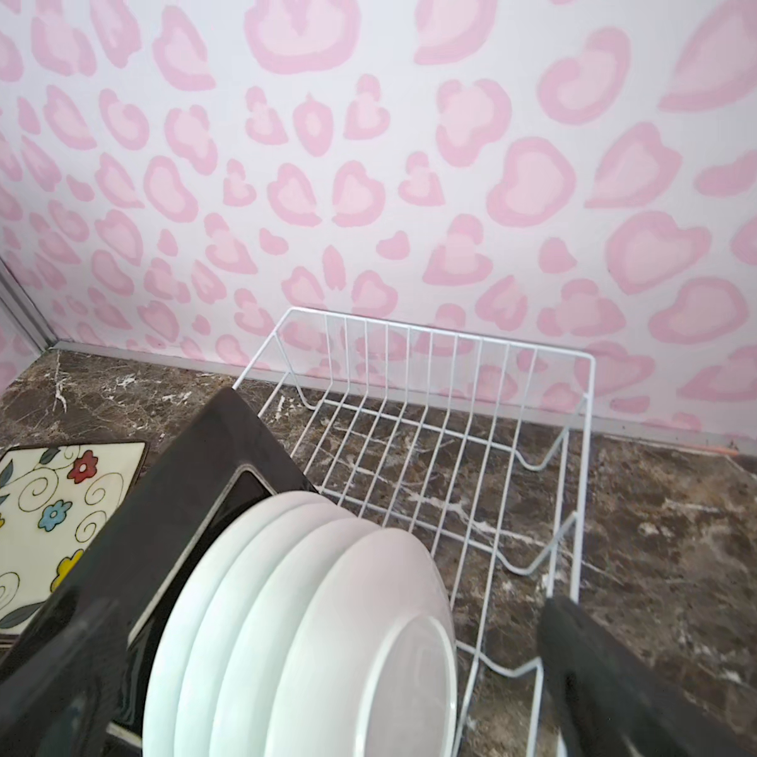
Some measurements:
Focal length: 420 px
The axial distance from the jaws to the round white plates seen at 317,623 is 0.081 meters.
